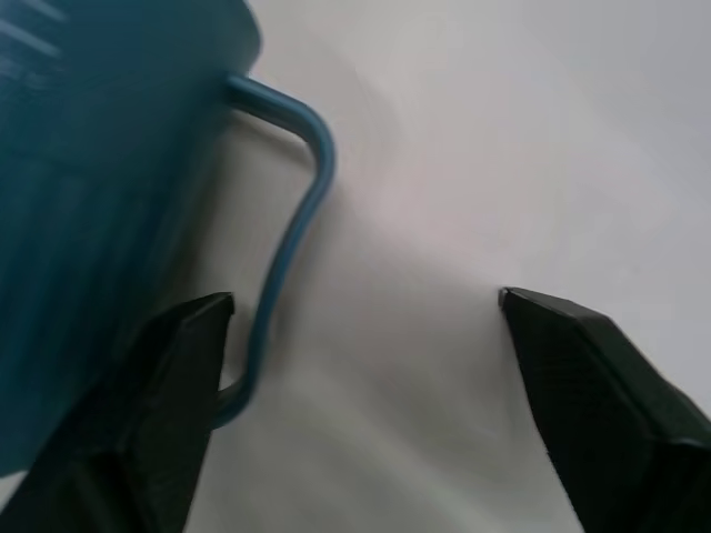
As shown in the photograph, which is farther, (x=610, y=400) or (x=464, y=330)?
(x=464, y=330)

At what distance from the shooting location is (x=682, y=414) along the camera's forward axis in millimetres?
58

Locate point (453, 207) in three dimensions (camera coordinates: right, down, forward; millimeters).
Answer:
(27, -15, 114)

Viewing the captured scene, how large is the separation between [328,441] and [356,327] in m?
0.032

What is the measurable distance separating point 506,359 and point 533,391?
0.78 inches

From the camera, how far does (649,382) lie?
62mm

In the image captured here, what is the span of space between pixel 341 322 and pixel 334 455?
0.117ft

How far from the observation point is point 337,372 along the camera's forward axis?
4.58 inches

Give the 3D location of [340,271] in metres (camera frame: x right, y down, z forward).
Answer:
(-0.002, 0.001, 0.117)

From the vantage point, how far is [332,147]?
0.322 feet

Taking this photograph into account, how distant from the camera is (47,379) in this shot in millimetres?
73

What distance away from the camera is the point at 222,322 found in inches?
3.66

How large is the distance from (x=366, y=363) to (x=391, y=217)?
3.9 cm

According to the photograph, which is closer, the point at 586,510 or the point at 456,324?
the point at 586,510

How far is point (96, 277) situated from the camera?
0.075 m

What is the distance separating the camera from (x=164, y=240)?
8.6 centimetres

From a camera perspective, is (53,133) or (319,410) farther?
(319,410)

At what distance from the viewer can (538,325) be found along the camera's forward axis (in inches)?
3.32

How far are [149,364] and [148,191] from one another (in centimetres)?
3.2

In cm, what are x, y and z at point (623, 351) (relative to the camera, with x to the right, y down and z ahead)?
(4.2, 1.3, 6.7)

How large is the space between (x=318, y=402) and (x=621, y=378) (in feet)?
0.247
